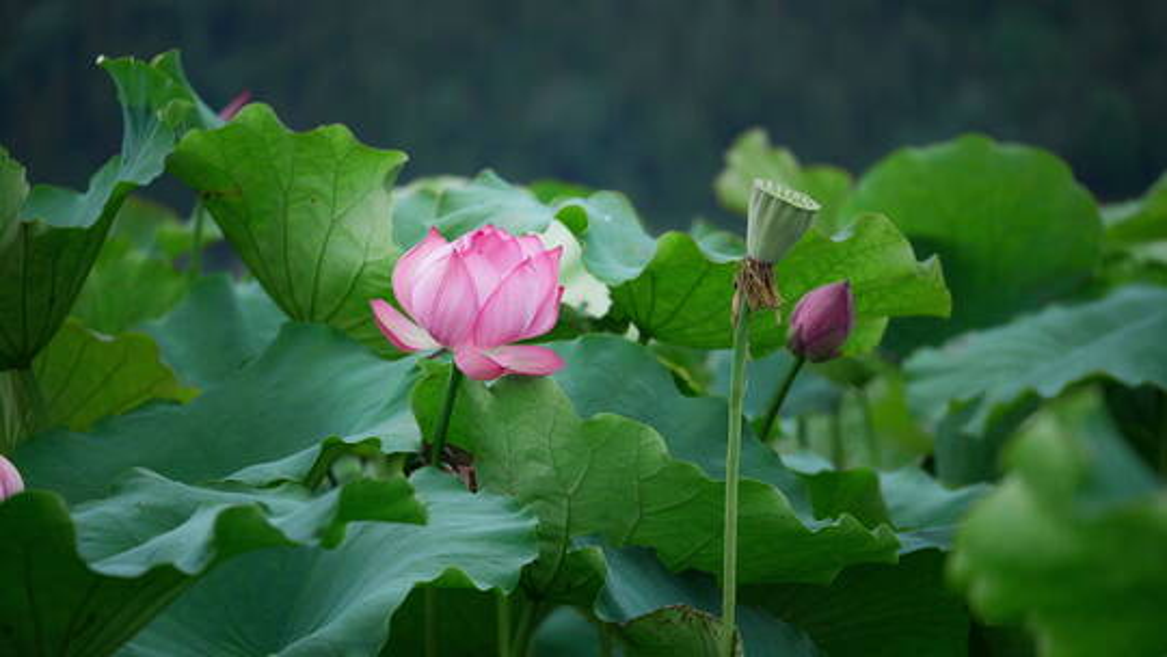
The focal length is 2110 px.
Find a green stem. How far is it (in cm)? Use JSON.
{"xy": [446, 416], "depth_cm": 179.9}
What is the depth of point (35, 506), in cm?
153.3
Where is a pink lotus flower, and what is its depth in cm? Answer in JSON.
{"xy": [476, 301], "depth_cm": 177.8}
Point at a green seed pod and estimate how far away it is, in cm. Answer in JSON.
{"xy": [776, 219], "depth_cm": 167.1}
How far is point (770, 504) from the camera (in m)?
1.785
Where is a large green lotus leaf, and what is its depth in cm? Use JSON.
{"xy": [636, 489], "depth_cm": 179.2}
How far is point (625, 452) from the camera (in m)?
1.778
